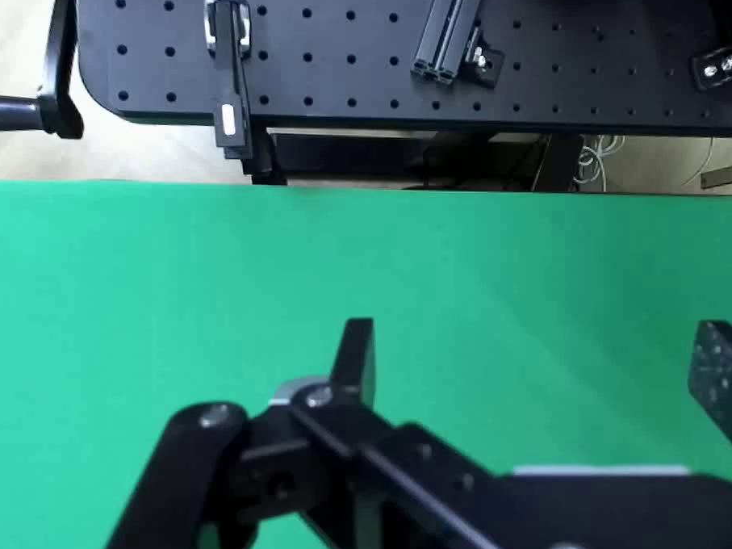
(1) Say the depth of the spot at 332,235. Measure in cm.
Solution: 43.0 centimetres
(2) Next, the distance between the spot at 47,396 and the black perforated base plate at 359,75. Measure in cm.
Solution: 30.6 centimetres
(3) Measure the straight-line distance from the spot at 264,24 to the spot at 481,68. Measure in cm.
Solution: 15.4 centimetres
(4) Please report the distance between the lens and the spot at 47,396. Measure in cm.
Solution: 42.5 centimetres
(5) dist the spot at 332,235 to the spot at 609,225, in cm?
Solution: 21.1 centimetres
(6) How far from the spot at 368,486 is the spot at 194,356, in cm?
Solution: 35.6 centimetres
